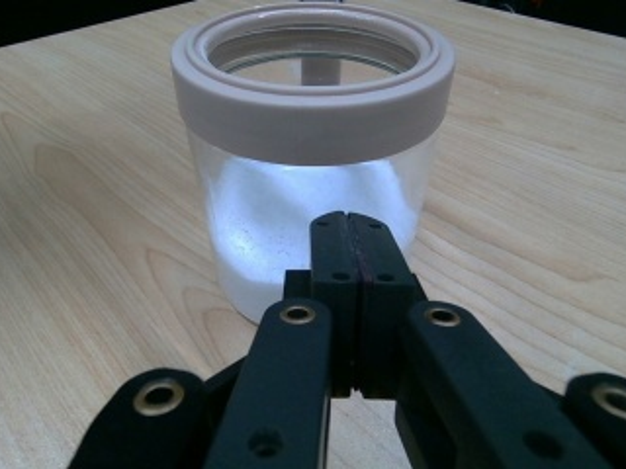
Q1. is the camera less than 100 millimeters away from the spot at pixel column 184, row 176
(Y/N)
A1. N

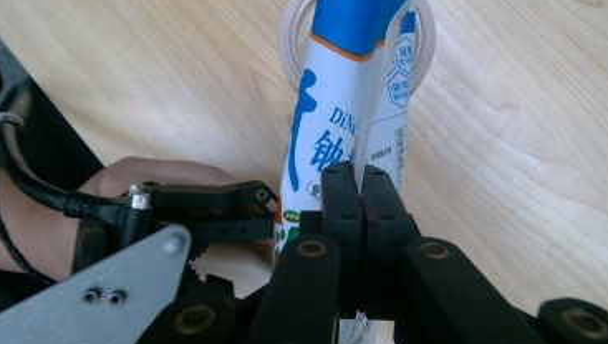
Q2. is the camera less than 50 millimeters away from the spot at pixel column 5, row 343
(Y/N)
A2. N

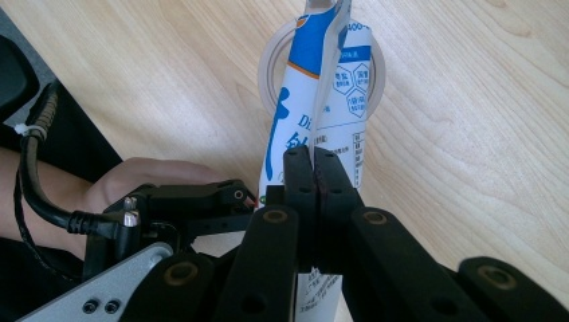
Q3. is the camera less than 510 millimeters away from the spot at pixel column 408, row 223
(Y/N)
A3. Y

